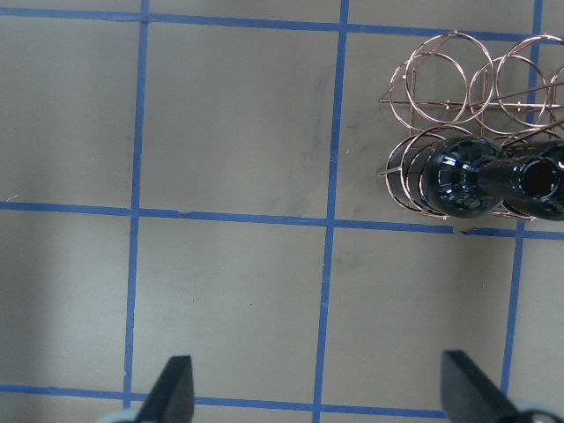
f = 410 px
(1) At what distance from the camera does the spot at pixel (442, 340) appear?
Solution: 51.7 centimeters or so.
(2) At what distance from the camera does the spot at pixel (442, 281) appear?
Solution: 51.3 centimeters or so.
(3) At what distance from the camera does the spot at pixel (286, 263) appear?
Solution: 51.3 centimeters or so.
(4) At what distance from the camera does the spot at pixel (484, 64) appear?
Solution: 49.6 centimeters or so.
(5) At what distance from the camera does the spot at pixel (211, 401) appear?
Solution: 52.4 centimeters or so.
